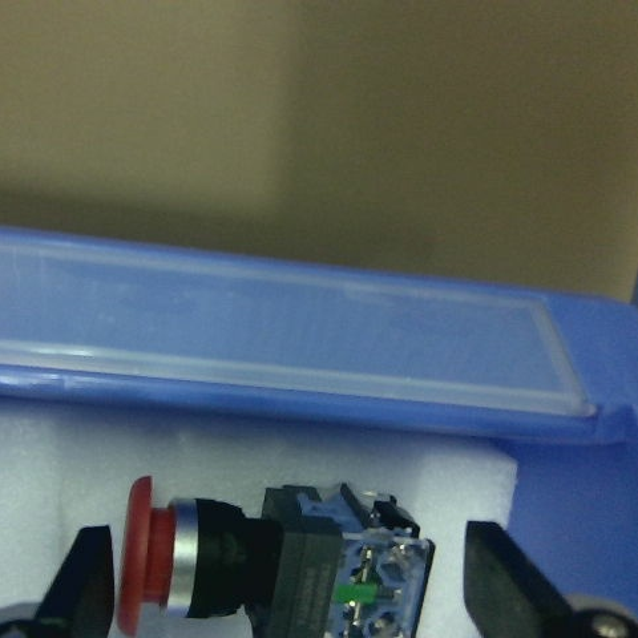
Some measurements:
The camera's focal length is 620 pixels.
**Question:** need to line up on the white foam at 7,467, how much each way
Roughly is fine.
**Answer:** 78 mm left, 14 mm up

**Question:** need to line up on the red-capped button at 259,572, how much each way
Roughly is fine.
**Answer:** 7 mm left, 5 mm down

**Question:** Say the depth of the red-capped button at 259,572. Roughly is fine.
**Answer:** 154 mm

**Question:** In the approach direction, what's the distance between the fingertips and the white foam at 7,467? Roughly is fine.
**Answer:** 16 mm

